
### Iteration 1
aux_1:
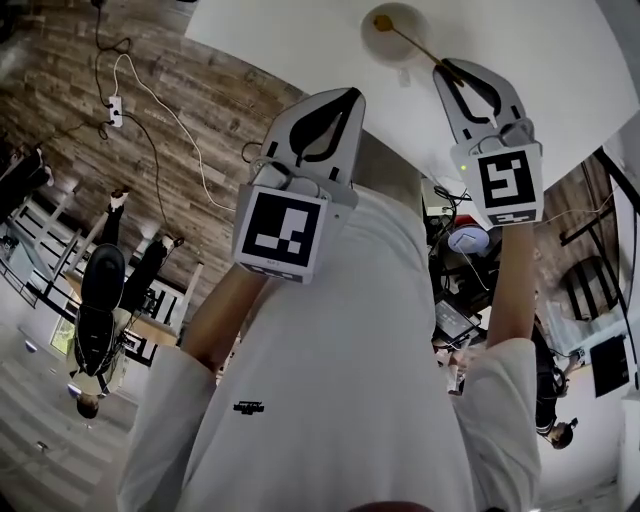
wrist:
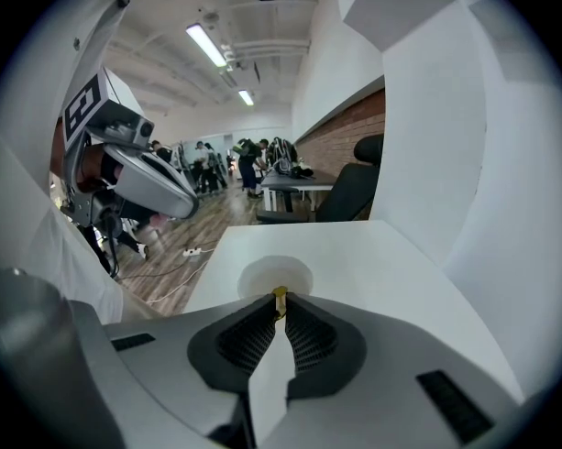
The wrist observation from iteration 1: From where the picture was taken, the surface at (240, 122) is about 4.1 meters away.
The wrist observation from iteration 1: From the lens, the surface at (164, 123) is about 3.5 meters away.

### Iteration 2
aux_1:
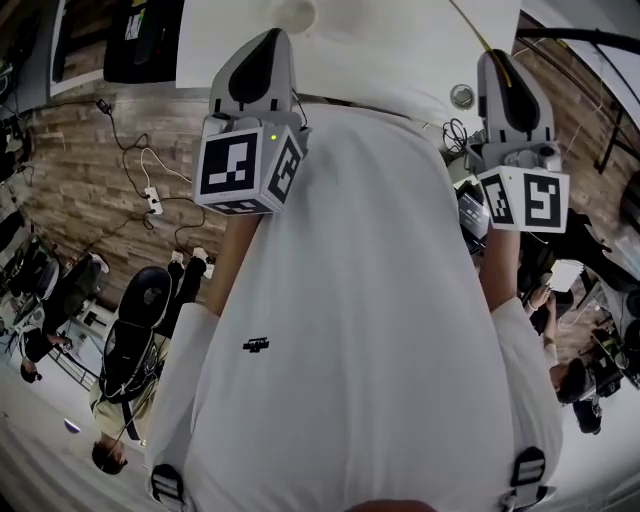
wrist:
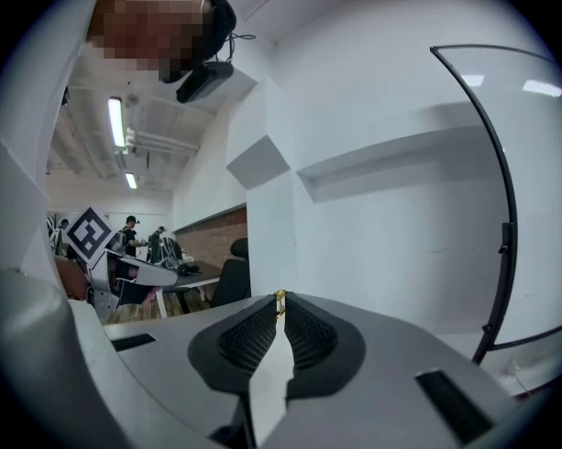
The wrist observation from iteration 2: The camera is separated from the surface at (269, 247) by 0.7 meters.
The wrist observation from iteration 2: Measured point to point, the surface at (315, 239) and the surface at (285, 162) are 0.4 meters apart.
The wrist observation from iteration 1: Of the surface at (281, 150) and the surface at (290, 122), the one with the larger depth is the surface at (290, 122).
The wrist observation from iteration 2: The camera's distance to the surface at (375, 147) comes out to 0.5 meters.
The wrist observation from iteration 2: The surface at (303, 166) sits 0.6 meters from the camera.
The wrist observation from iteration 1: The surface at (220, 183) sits 4.1 meters from the camera.
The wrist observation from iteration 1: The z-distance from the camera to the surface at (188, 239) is 1.8 meters.
